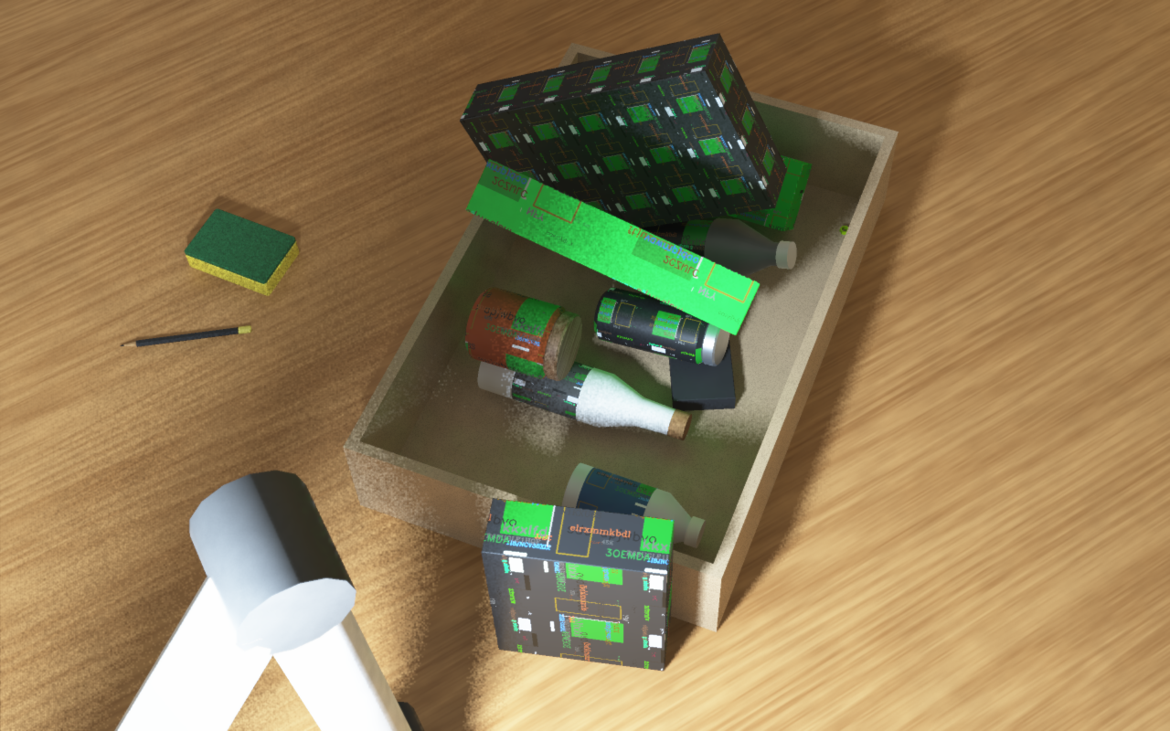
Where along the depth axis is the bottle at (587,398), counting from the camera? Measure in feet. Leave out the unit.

5.6

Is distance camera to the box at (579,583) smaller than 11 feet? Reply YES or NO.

YES

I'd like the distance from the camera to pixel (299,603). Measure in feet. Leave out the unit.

3.3

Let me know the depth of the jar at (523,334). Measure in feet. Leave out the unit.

5.4

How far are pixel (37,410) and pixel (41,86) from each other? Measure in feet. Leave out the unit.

1.6

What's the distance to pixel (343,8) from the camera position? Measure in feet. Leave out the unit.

7.0

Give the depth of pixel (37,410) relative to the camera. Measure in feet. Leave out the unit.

5.8

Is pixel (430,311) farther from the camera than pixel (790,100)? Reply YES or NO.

NO

